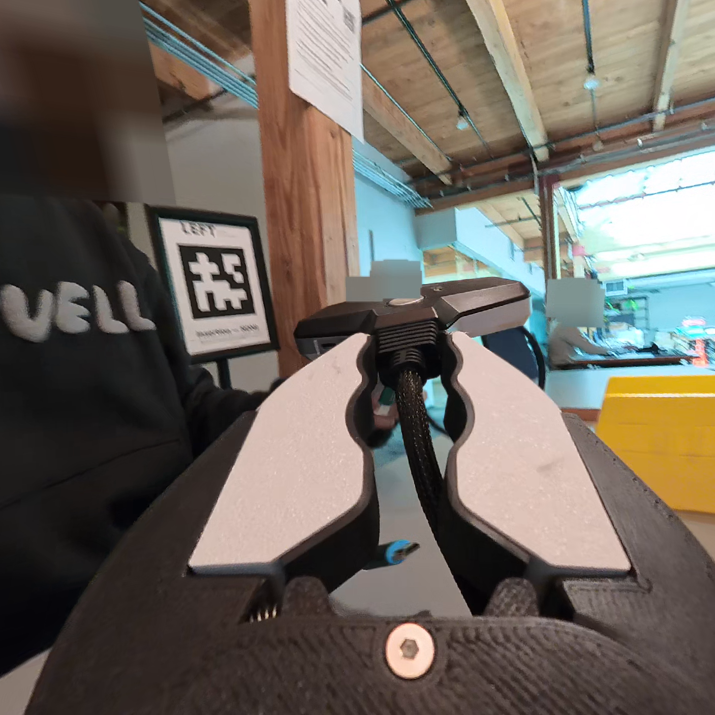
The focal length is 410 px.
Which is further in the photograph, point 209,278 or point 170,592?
point 209,278

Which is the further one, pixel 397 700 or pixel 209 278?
pixel 209 278

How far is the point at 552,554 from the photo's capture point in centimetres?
6.0

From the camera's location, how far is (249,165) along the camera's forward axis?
3.806 meters

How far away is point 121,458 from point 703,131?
5.801 metres

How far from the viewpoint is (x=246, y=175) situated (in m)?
3.813

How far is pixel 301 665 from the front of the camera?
49 millimetres

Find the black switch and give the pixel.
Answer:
[412, 316]

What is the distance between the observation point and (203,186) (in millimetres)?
3900

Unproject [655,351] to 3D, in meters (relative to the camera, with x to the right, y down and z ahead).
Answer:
(2.303, -0.046, 2.877)

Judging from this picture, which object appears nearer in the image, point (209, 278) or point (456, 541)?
point (456, 541)

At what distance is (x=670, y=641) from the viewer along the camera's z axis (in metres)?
0.049

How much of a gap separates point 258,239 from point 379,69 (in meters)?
3.602

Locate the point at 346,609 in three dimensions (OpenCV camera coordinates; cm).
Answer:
(-0.5, 15.3, 24.8)

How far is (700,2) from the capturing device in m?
2.850

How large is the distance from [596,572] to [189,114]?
15.502ft

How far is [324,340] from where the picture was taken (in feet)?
0.561

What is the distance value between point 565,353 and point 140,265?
2.974 m
